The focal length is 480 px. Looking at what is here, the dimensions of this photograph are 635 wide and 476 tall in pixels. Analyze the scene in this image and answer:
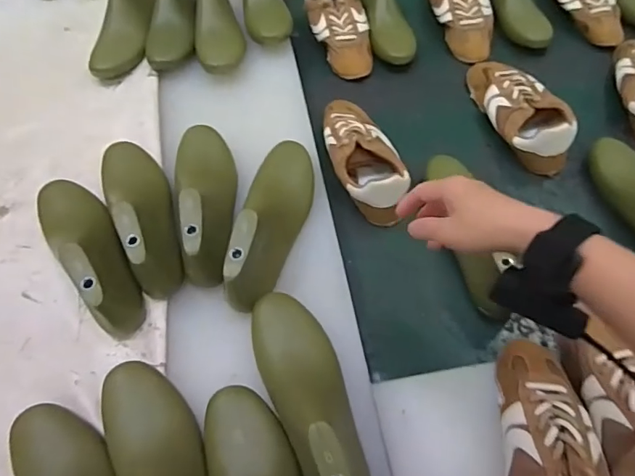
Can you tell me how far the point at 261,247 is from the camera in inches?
21.98

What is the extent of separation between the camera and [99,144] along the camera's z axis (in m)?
0.732

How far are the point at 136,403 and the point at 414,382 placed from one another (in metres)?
0.294

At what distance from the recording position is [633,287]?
29.6cm

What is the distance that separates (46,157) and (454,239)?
61.9 centimetres

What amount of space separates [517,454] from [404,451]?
0.108m

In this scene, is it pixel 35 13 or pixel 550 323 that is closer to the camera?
pixel 550 323

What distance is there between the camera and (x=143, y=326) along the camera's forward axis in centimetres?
57.4

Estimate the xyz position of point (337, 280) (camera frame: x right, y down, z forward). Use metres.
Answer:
(0.024, 0.052, 0.598)

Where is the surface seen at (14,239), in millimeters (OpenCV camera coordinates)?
(-402, 1, 645)

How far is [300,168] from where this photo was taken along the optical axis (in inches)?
25.94

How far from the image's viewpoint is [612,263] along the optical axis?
12.01 inches

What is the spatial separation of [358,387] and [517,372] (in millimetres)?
165

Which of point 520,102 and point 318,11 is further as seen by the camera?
point 318,11

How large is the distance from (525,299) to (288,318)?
0.253m

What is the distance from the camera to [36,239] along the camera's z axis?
25.48 inches

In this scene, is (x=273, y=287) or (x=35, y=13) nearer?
(x=273, y=287)

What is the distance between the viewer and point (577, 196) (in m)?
0.708

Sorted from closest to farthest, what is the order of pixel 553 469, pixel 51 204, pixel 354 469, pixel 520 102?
pixel 553 469 < pixel 354 469 < pixel 51 204 < pixel 520 102

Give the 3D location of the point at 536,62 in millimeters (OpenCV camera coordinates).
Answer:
(396, -318, 876)

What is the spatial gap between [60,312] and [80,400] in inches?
5.19

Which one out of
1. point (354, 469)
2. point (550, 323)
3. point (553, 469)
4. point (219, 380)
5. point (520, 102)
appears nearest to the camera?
point (550, 323)

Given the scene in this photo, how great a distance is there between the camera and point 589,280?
314 millimetres
